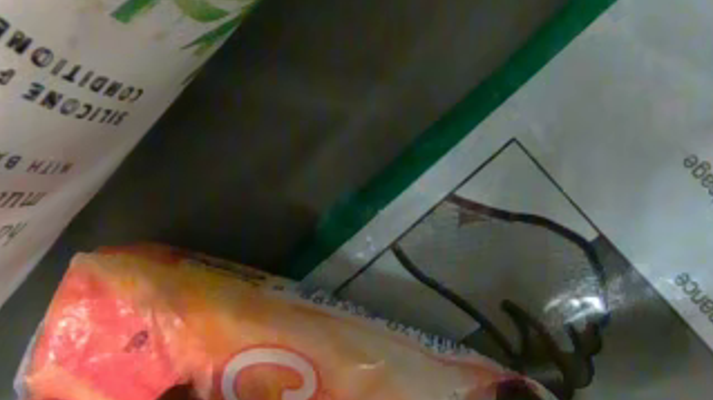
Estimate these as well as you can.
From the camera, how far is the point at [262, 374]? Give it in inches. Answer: Looks like 3.5 inches.
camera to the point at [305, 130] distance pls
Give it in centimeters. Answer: Maybe 11.1 centimeters.
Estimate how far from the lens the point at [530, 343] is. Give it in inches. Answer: It's about 4.1 inches away.
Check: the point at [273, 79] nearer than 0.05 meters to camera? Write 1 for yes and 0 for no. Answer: 0
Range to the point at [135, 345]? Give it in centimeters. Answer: The point at [135, 345] sits about 9.5 centimeters away.
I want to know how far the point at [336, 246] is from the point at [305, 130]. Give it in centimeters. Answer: 1.8 centimeters
